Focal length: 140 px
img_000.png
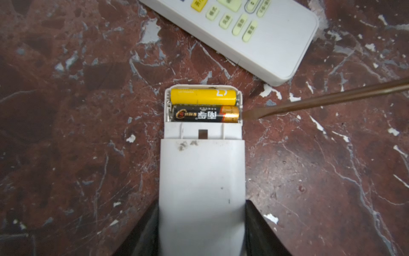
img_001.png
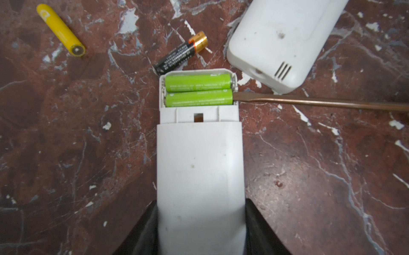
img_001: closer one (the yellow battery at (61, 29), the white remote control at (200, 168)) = The white remote control.
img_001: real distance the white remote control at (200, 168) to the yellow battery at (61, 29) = 140 mm.
